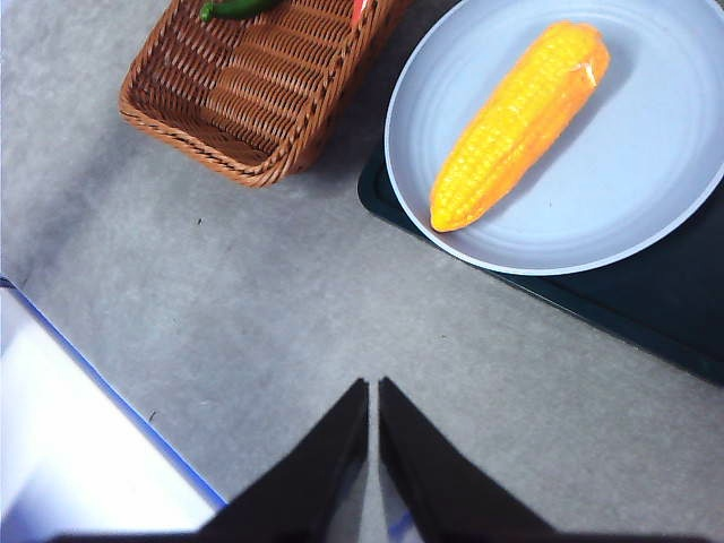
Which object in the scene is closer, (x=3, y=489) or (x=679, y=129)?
(x=679, y=129)

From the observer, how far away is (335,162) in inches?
15.01

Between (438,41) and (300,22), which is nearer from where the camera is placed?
(438,41)

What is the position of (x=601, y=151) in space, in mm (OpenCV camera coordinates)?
(134, -70, 299)

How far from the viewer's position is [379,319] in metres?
0.33

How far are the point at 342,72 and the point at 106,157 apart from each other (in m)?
0.28

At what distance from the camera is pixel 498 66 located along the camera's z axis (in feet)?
1.11

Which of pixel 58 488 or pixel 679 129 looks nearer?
pixel 679 129

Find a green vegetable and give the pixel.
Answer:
(234,8)

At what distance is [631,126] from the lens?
0.968ft

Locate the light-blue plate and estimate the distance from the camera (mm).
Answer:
(634,170), 289 mm

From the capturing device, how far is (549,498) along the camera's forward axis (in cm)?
26.9

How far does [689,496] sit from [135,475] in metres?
0.35

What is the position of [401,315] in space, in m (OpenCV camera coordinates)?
(0.019, 0.029, 0.328)

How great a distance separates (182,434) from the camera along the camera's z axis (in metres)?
0.37

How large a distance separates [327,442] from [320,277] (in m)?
0.27

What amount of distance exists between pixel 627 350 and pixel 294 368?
0.670 feet

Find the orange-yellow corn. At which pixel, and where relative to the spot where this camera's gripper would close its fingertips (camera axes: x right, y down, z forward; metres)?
[517, 119], offset (0.079, -0.112, 0.156)

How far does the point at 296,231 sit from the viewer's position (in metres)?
0.38

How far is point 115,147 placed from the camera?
48.8cm

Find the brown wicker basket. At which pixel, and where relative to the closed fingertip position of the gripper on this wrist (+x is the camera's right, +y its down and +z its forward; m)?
[266,85], offset (-0.086, -0.179, 0.290)
